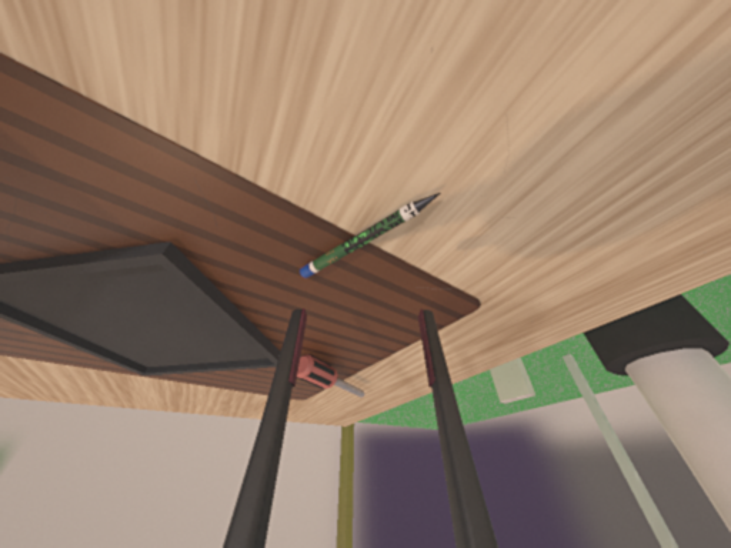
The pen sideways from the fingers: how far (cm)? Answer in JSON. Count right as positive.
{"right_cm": 0.3}
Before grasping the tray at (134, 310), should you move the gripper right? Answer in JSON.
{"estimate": false}
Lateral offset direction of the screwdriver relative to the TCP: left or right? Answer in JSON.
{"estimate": "left"}
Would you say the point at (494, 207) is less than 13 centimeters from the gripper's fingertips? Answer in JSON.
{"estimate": true}
